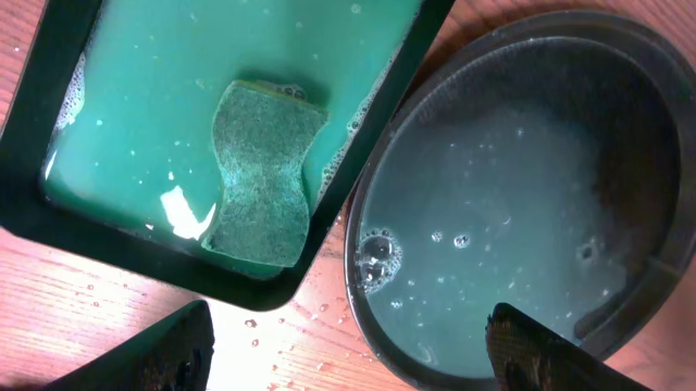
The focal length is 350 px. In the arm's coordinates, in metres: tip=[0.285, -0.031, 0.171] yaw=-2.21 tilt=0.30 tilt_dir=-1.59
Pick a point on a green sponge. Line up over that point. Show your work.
Green sponge: at (259, 174)
Where the gripper would land: (295, 184)
Offset right in the picture ~ -0.023 m
Offset up in the picture ~ 0.008 m
Picture right, in the arm's axes = (cos(yaw), sin(yaw)) = (cos(-2.21), sin(-2.21)) = (-0.597, -0.803)
Picture up, in the arm's axes = (-sin(yaw), cos(yaw)) = (0.803, -0.597)
Move = offset right * picture right + offset up * picture up = -0.023 * (-0.597, -0.803) + 0.008 * (0.803, -0.597) = (0.020, 0.014) m
Goal = tip + move = (0.285, -0.031) + (0.020, 0.014) = (0.305, -0.017) m
Distance to move = sqrt(0.020**2 + 0.014**2) = 0.024 m
Lined up before the move (within 0.02 m)? 0.024 >= 0.02, so no
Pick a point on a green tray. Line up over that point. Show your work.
Green tray: at (141, 248)
Where the gripper would land: (295, 184)
Offset right in the picture ~ -0.106 m
Offset up in the picture ~ -0.045 m
Picture right, in the arm's axes = (cos(yaw), sin(yaw)) = (cos(-2.21), sin(-2.21)) = (-0.597, -0.803)
Picture up, in the arm's axes = (-sin(yaw), cos(yaw)) = (0.803, -0.597)
Move = offset right * picture right + offset up * picture up = -0.106 * (-0.597, -0.803) + (-0.045) * (0.803, -0.597) = (0.027, 0.112) m
Goal = tip + move = (0.285, -0.031) + (0.027, 0.112) = (0.312, 0.081) m
Distance to move = sqrt(0.027**2 + 0.112**2) = 0.115 m
Lined up before the move (within 0.02 m)? 0.115 >= 0.02, so no
